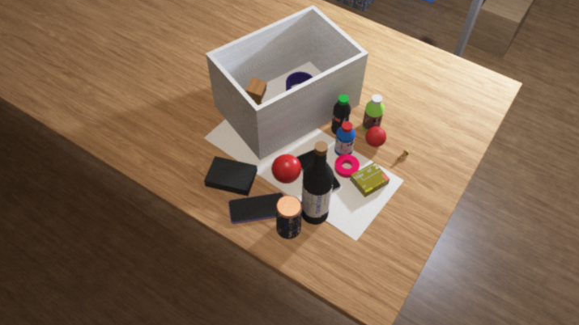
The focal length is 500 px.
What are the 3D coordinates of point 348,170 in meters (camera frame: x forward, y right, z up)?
(1.435, 0.169, -0.024)

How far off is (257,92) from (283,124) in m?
0.155

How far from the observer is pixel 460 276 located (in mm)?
2170

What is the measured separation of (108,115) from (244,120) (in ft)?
1.537

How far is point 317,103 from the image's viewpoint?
1450 millimetres

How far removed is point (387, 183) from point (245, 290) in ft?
3.177

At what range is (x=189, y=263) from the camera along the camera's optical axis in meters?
2.197

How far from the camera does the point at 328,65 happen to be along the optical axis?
64.04 inches

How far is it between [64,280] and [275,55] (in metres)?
1.363

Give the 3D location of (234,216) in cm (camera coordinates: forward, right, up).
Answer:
(136.0, -14.9, -14.5)

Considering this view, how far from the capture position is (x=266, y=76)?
163.4 centimetres

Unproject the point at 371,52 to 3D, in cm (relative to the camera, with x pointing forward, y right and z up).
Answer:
(174.9, 28.5, 38.2)

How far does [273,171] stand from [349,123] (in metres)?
0.254

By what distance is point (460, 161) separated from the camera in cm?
148.2

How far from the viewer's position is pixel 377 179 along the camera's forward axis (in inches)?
55.46

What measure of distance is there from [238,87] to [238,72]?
0.683ft

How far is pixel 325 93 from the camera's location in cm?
143.8

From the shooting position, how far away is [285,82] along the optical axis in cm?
165.9
